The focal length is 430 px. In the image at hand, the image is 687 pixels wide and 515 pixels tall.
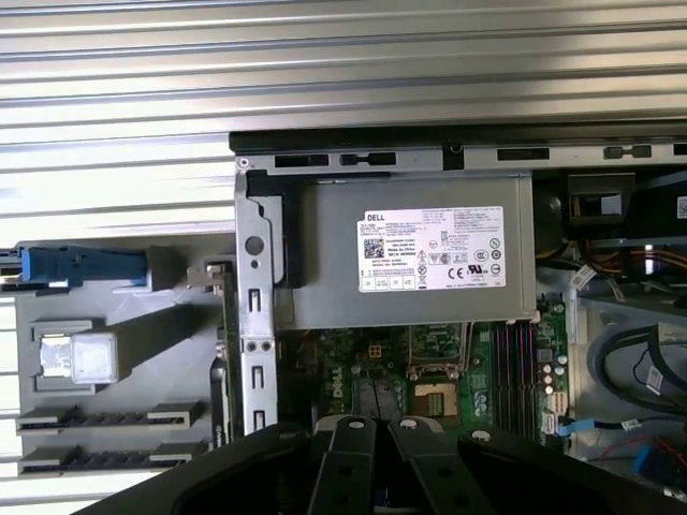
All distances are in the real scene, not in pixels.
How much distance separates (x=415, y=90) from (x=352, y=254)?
8.80 inches

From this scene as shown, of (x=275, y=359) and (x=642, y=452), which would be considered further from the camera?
(x=642, y=452)

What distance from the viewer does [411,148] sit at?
0.696ft

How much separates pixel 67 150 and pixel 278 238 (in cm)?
28.9

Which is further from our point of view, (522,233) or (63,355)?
(63,355)

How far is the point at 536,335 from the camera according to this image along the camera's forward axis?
364 mm

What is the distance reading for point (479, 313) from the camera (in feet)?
0.736

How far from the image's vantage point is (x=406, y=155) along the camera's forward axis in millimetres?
213

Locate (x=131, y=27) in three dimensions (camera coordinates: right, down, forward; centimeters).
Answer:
(-19.1, -21.1, 37.6)

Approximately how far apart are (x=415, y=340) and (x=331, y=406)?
0.302 ft

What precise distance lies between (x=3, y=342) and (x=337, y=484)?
42.6 centimetres

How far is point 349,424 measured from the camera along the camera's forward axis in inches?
4.60

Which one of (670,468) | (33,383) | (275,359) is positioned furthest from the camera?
(33,383)

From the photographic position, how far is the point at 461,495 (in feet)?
0.256

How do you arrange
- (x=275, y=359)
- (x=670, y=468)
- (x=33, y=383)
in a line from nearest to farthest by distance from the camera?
1. (x=275, y=359)
2. (x=670, y=468)
3. (x=33, y=383)

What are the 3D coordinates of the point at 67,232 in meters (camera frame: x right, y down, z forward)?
(-0.249, -0.027, 0.377)

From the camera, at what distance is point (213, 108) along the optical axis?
1.237 feet

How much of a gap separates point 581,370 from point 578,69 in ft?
0.896

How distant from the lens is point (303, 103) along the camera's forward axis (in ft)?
1.238

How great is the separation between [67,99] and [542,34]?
0.431 metres

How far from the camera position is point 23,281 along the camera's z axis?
22.9cm

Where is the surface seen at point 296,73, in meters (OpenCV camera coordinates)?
(-0.042, -0.169, 0.377)

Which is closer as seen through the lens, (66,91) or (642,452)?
(642,452)
